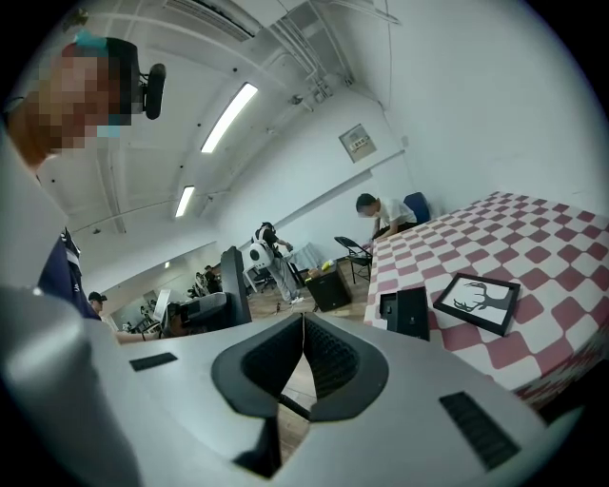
> how far away is the surface at column 265, row 254 from the camera in this shot
Round it. Don't use digits.
eight feet
> Any idea how far the surface at column 221, row 124 is from the surface at column 383, row 297? Round it. Don't use digits.
eight feet
> dist the surface at column 278, row 284 to the surface at column 316, row 124? Round it. Don't use digits.
ten feet
> How far is the surface at column 265, row 254 away from the surface at column 238, row 138? Round it. Don't use digits.
eight feet
> depth from camera for the surface at column 278, row 284
Round it. Don't use digits.
nine feet
